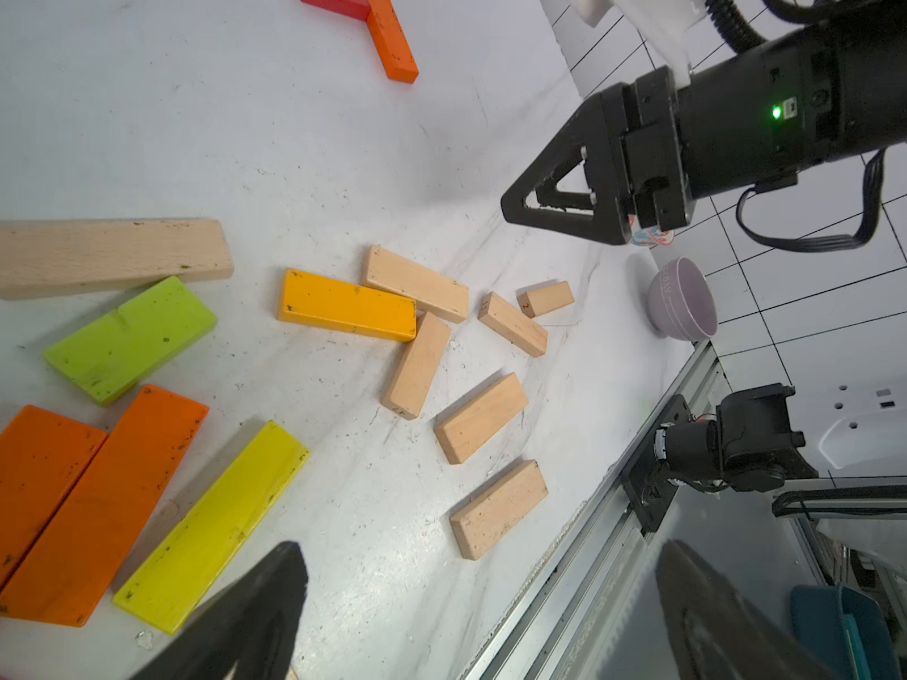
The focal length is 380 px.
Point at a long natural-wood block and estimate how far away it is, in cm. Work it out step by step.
Position in the image: (106, 256)
Opposite edges: (104, 219), (106, 290)
Size in pixels = √((106 - 104)² + (290 - 219)²) = 71 px
Actual size ≈ 3.3 cm
Depth = focal length × actual size / size in pixels = 380 × 3.3 / 71 = 17.7 cm
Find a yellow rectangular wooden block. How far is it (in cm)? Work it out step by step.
Position in the image: (215, 525)
Opposite edges: (190, 509), (239, 550)
Size in pixels = √((239 - 190)² + (550 - 509)²) = 64 px
Actual size ≈ 2.9 cm
Depth = focal length × actual size / size in pixels = 380 × 2.9 / 64 = 17.2 cm
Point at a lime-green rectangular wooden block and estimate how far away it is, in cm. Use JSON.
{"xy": [130, 340], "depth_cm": 18.1}
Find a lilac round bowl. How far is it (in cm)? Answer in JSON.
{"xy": [680, 299], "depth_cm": 50.1}
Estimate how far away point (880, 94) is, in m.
0.15
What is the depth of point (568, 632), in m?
0.32
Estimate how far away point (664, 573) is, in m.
0.09
